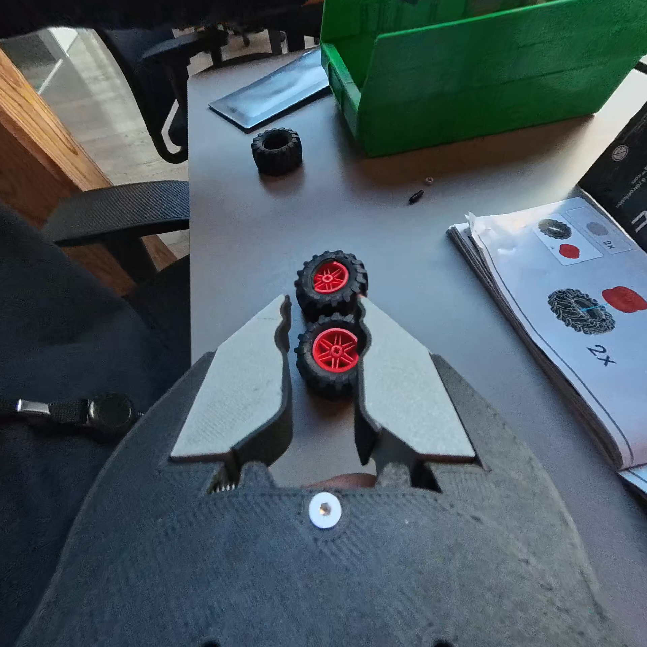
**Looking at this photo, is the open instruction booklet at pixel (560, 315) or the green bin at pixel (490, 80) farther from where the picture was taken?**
The green bin

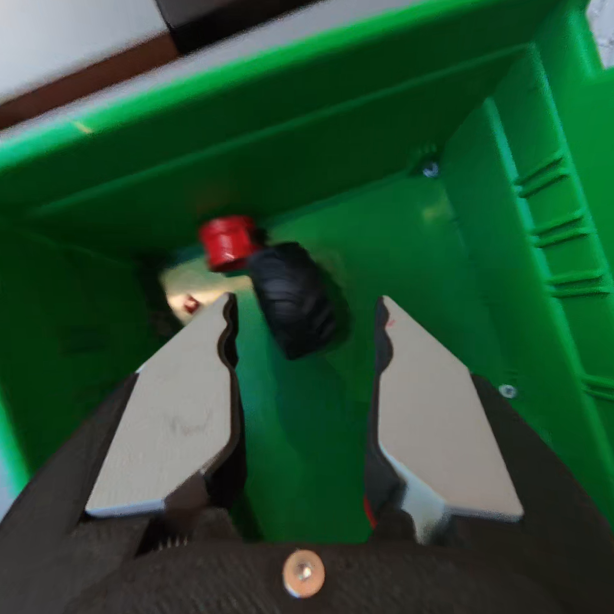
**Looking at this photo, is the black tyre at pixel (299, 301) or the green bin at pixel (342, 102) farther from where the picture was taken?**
The black tyre

